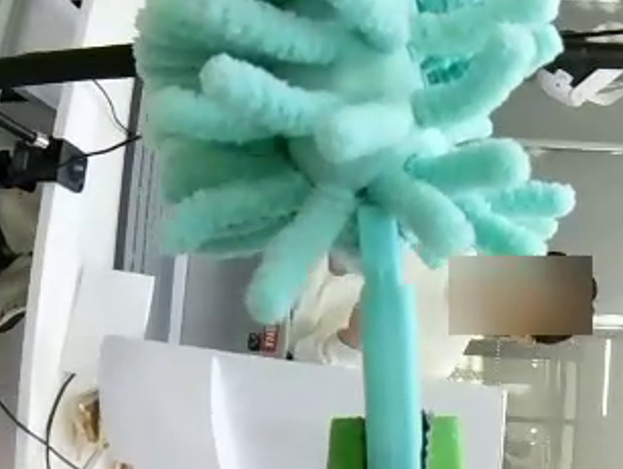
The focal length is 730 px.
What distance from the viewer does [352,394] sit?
1.990 ft

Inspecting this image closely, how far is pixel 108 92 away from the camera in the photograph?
2.836 feet

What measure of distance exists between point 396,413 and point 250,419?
1.782 feet

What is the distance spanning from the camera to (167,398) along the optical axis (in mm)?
659

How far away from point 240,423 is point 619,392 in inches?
86.09

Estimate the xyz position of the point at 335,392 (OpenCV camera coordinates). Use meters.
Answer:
(0.020, 0.134, 0.610)

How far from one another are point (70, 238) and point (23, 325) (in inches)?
4.29

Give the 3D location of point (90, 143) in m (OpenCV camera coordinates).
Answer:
(-0.260, -0.108, 0.830)

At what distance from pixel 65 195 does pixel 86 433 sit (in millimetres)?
268

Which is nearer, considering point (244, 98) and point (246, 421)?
point (244, 98)

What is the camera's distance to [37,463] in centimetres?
72.9

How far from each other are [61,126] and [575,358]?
218.2 cm

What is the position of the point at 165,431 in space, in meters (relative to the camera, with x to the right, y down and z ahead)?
(-0.141, 0.184, 0.667)

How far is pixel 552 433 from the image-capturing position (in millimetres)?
2465

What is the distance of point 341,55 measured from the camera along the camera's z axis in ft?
0.392

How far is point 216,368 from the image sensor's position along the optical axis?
63.4 centimetres

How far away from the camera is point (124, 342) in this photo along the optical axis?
0.677 meters

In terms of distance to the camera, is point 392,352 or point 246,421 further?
point 246,421

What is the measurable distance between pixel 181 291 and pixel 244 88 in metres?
0.954

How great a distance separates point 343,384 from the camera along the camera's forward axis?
1.992 feet
